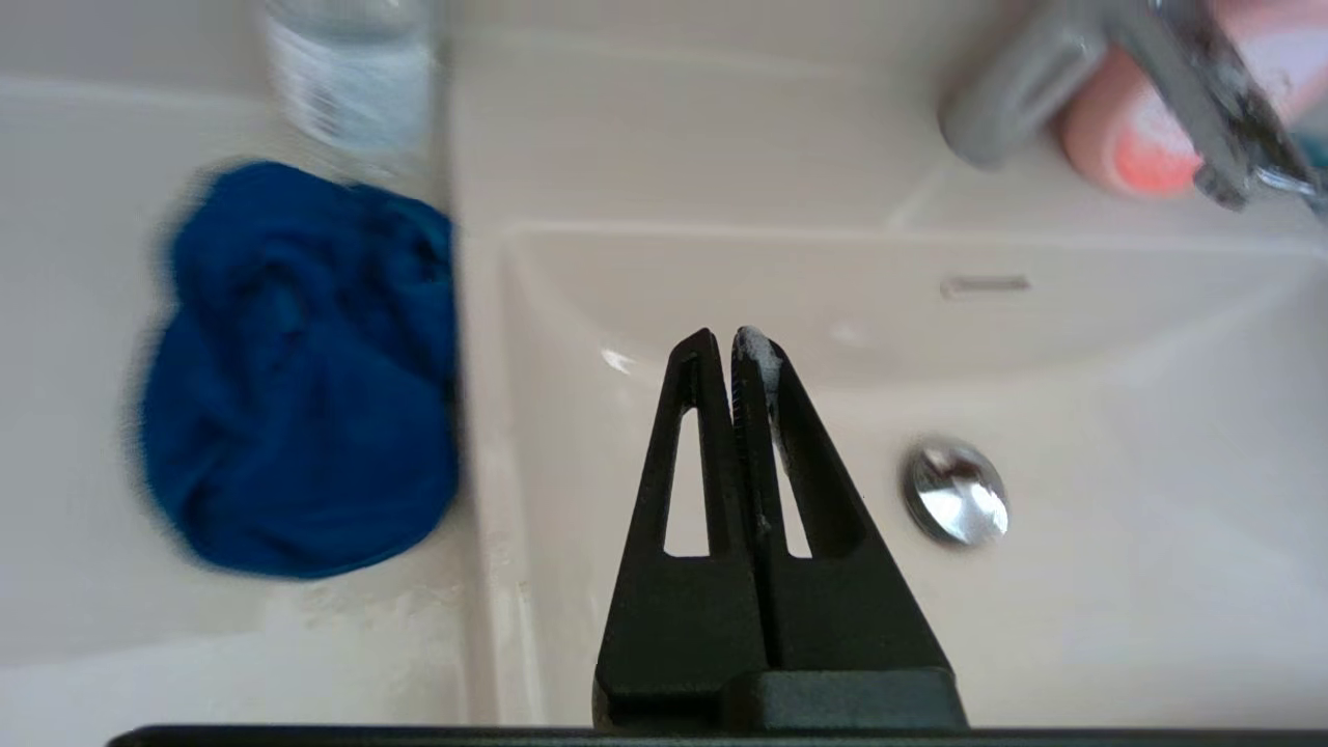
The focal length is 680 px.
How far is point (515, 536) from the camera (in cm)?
23.4
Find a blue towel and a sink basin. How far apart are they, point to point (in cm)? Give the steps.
Blue towel: at (297, 432), depth ≈ 23.5 cm
Sink basin: at (1117, 364), depth ≈ 48.8 cm
Gap in the image plane ≈ 46.2 cm
Depth gap = 48.8 - 23.5 = 25.3 cm
Distance = √(gap in the image plane² + depth gap²) = √(46.2² + 25.3²) = 52.7 cm
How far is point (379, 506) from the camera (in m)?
0.264
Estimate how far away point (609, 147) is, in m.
0.334
